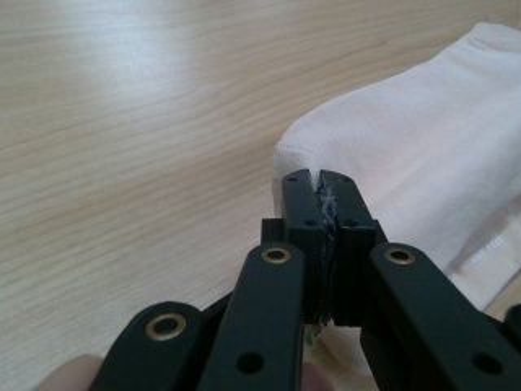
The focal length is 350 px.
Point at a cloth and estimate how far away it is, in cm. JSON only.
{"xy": [451, 137], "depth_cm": 13.3}
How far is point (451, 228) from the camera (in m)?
0.116
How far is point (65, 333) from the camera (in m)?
0.123
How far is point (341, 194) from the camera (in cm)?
9.3
